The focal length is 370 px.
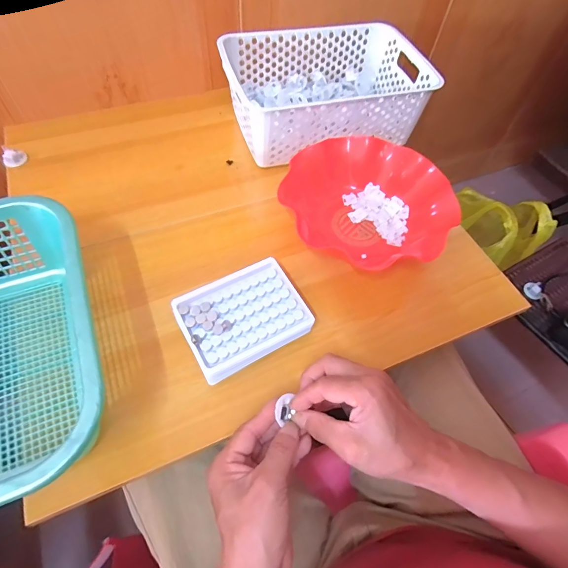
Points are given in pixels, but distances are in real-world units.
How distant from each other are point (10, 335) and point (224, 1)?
58.1 cm

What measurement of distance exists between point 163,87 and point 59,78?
162 mm

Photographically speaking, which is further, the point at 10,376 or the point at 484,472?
the point at 10,376

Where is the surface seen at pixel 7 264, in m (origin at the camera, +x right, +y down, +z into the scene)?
(-0.330, -0.023, 0.441)

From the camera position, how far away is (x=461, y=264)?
50.6 cm

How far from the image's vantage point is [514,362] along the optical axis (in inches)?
38.81

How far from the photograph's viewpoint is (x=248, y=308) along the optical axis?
1.363 feet

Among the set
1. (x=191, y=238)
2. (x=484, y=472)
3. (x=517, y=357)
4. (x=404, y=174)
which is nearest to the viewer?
(x=484, y=472)

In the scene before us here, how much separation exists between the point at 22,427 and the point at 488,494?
436mm

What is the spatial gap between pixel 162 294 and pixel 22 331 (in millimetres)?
159

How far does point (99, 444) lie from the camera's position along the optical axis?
36.4 centimetres

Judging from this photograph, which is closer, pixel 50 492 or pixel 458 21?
pixel 50 492

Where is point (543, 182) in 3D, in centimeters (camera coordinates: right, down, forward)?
(91.4, -35.8, 130.0)

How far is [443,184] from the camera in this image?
516mm

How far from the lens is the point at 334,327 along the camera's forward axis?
0.454 meters

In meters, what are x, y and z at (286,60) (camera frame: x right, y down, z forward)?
(0.004, -0.384, 0.636)

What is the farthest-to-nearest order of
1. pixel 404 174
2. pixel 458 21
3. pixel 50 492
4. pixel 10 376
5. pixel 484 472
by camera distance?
1. pixel 458 21
2. pixel 404 174
3. pixel 10 376
4. pixel 50 492
5. pixel 484 472

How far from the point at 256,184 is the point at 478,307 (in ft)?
1.180

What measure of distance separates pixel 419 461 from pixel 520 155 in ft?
4.518

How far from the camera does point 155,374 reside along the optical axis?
1.330 ft

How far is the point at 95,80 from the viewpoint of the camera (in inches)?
23.95

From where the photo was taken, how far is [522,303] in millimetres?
487

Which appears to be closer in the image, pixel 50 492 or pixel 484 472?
pixel 484 472
